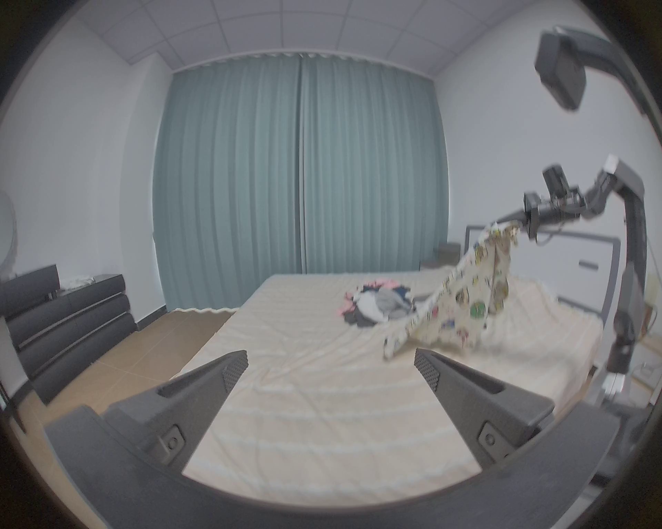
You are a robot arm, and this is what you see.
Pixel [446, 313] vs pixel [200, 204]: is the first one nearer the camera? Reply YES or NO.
YES.
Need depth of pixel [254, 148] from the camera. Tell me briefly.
Maybe 145 centimeters.
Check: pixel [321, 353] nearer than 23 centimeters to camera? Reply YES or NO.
NO.
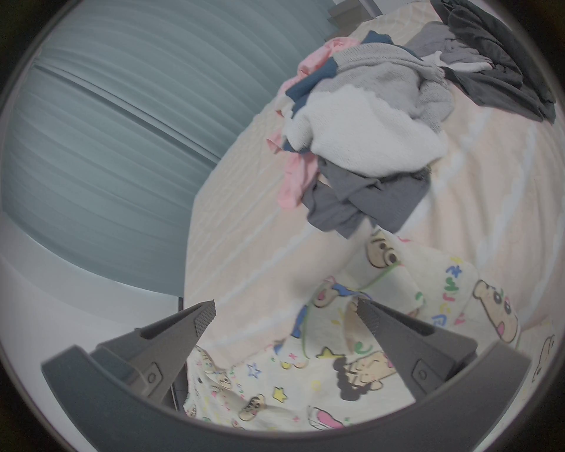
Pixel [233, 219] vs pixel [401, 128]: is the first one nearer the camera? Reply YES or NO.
NO.
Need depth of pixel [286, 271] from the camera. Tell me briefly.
Maybe 20 centimeters.
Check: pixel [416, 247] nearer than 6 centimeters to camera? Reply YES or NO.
NO.
